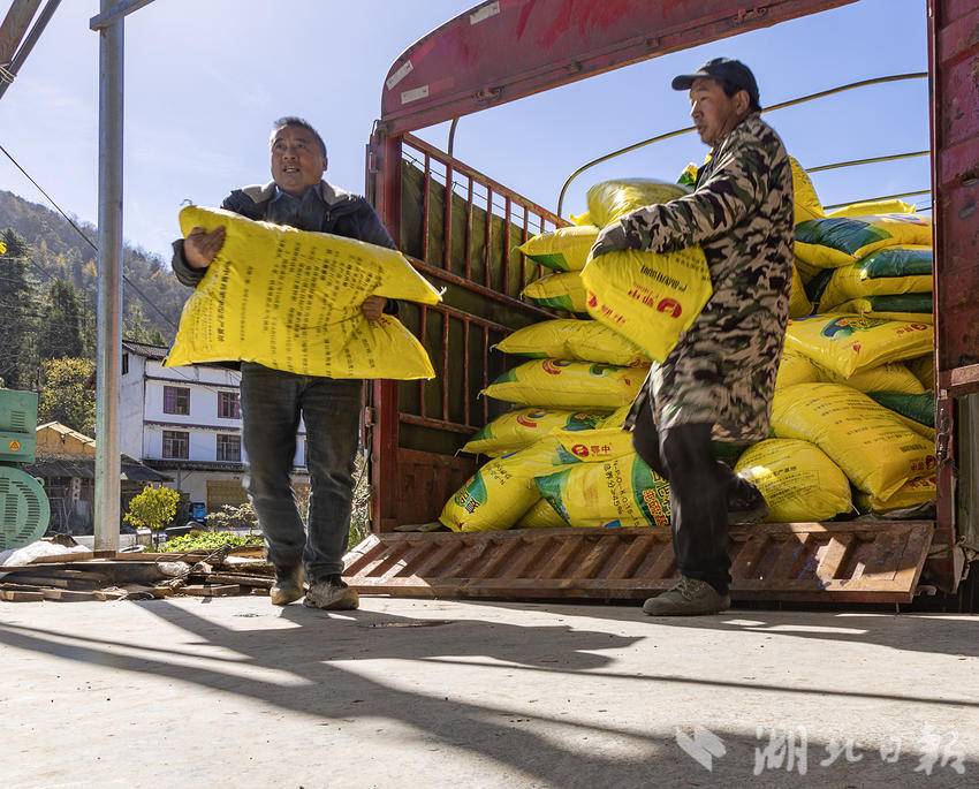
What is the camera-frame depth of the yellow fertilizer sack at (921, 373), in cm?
361.7
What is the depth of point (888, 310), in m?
3.523
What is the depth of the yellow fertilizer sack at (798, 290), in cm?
401.2
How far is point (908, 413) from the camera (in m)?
3.418
